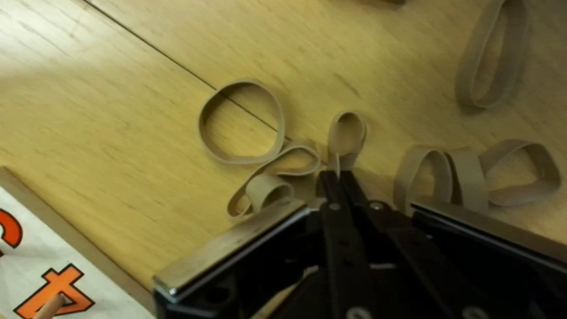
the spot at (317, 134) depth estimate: 16.8 cm
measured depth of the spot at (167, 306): 8.1 cm
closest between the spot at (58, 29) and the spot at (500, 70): the spot at (58, 29)
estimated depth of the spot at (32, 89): 14.7 cm
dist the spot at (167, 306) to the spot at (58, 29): 13.2 cm
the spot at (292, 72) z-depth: 15.8 cm
